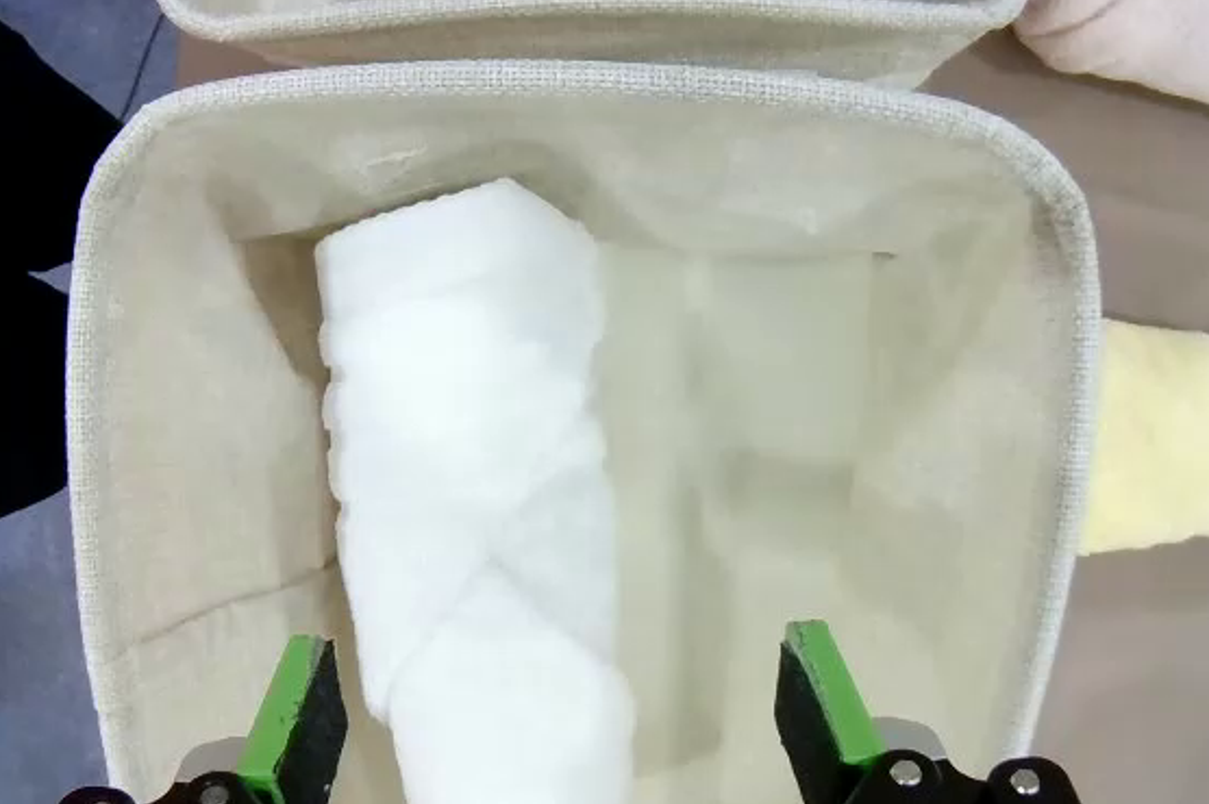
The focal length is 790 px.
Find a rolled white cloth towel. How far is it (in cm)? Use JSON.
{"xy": [472, 526], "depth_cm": 21.7}
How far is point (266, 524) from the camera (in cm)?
23.1
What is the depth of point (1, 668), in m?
1.179
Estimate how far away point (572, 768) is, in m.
0.224
